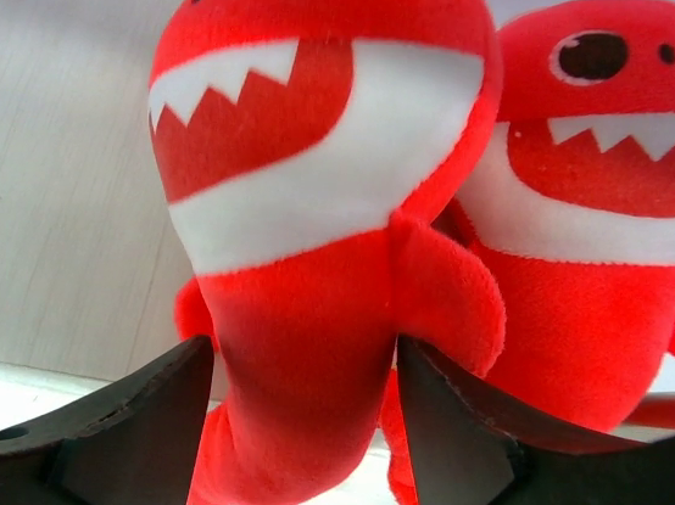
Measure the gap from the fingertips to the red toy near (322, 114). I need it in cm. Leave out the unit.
6.8
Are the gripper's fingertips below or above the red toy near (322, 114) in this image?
below
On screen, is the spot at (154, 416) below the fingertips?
yes
